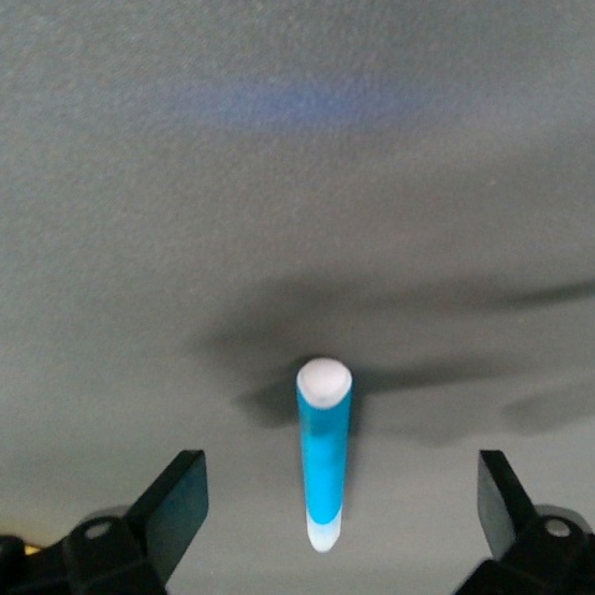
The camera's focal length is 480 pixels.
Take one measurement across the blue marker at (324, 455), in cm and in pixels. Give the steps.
Physical size ≈ 1.5 cm
Opposite edges: (303, 455), (346, 455)
Apparent size = 346 − 303 = 43 px
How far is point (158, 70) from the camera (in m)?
0.084
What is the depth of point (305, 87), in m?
0.085
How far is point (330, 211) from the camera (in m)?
0.104
